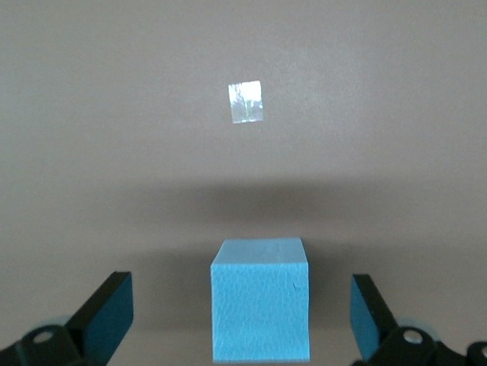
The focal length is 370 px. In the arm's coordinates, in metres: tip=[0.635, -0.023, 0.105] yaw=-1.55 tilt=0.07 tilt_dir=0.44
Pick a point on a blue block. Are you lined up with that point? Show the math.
Blue block: at (259, 275)
Where the gripper would land: (257, 218)
Gap right in the image ≈ 0.005 m
Gap up in the image ≈ -0.017 m
Image right, in the arm's axes = (cos(yaw), sin(yaw)) = (cos(-1.55), sin(-1.55)) = (0.021, -1.000)
Image up, in the arm's axes = (-sin(yaw), cos(yaw)) = (1.000, 0.021)
Move = gap right · image right + gap up · image up = 0.005 · (0.021, -1.000) + (-0.017) · (1.000, 0.021) = (-0.017, -0.005) m
Target = tip + move = (0.635, -0.023) + (-0.017, -0.005) = (0.618, -0.028) m
Length of the move = √((-0.017)² + (-0.005)²) = 0.018 m
Lined up (within 0.02 m)? 0.018 < 0.02, so yes
